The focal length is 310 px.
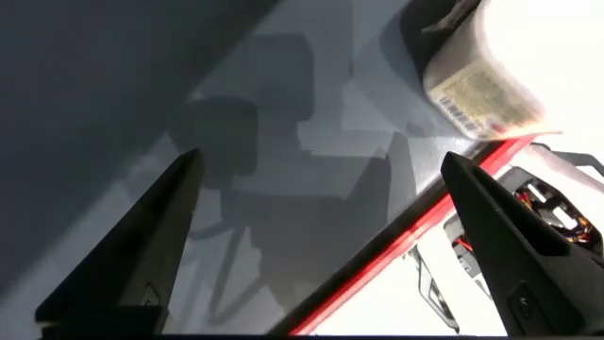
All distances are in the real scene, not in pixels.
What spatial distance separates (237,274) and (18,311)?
0.515 feet

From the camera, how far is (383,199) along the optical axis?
0.576 ft

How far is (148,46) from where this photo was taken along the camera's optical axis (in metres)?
0.193

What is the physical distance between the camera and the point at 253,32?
7.25 inches

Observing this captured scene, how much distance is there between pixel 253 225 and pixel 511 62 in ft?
0.477

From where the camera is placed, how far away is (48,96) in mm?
203

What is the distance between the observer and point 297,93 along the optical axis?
181mm

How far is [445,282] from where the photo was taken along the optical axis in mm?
844

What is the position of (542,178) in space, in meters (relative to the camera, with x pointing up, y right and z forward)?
(0.001, 0.657, 0.826)

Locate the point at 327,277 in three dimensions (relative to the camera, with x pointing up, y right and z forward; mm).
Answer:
(-58, 16, 181)

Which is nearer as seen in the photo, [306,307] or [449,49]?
[449,49]

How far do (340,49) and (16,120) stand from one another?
0.713 feet

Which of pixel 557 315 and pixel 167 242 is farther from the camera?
pixel 167 242

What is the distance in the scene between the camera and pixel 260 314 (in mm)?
185

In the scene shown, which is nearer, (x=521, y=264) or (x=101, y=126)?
(x=521, y=264)

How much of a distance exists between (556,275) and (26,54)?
11.55 inches

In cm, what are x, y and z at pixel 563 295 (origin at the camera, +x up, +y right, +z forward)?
(-2.6, 5.9, 6.8)

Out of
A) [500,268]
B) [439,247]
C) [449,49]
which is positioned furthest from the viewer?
[439,247]

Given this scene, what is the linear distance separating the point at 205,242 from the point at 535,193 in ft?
3.173

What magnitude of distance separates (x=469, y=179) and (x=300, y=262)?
10.7 centimetres

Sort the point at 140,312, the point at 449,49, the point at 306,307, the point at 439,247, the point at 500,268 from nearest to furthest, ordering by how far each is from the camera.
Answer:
the point at 140,312 → the point at 500,268 → the point at 449,49 → the point at 306,307 → the point at 439,247

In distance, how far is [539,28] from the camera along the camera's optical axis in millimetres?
92

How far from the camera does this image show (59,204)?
0.204 metres
